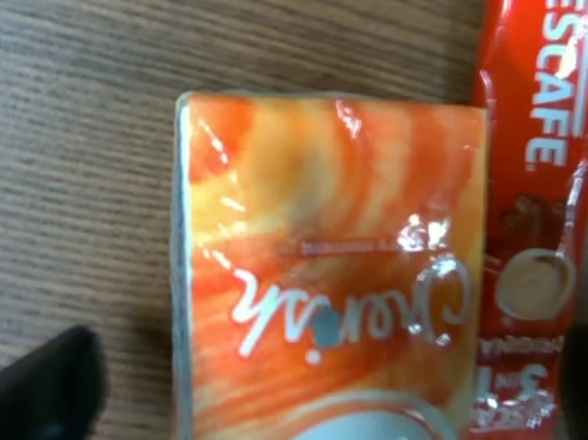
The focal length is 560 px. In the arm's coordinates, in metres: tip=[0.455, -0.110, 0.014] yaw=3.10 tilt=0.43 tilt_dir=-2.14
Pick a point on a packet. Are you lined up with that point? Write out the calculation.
Packet: pixel (330, 184)
Spot straight below the gripper: (328, 355)
Offset right in the picture ≈ -0.001 m
Offset up in the picture ≈ 0.030 m
Picture right, in the arm's axes = (cos(yaw), sin(yaw)) = (cos(3.10), sin(3.10)) = (-0.999, 0.042)
Picture up, in the arm's axes = (-sin(yaw), cos(yaw)) = (-0.042, -0.999)
Move = offset right × picture right + offset up × picture up = -0.001 × (-0.999, 0.042) + 0.030 × (-0.042, -0.999) = (0.000, -0.030) m
New position = tip + move = (0.455, -0.110) + (0.000, -0.030) = (0.455, -0.140) m
Distance to move = √(0.000² + (-0.030)²) = 0.030 m
Lined up (within 0.02 m)? 0.030 ≥ 0.02, so no
